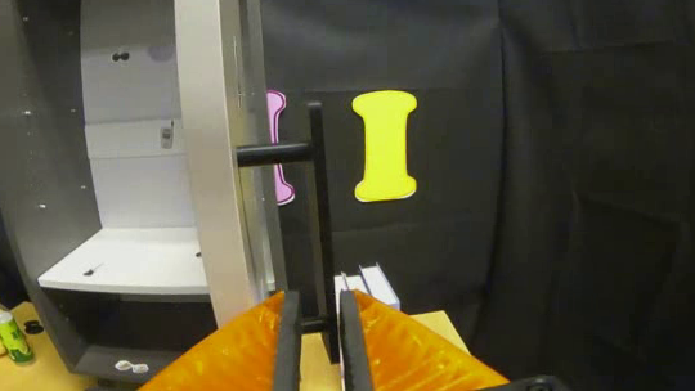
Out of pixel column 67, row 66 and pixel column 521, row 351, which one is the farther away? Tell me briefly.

Probably pixel column 521, row 351.

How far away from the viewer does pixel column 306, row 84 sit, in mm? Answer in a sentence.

It's 960 mm away.

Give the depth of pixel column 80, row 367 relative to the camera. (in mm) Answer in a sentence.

I'd say 532 mm.

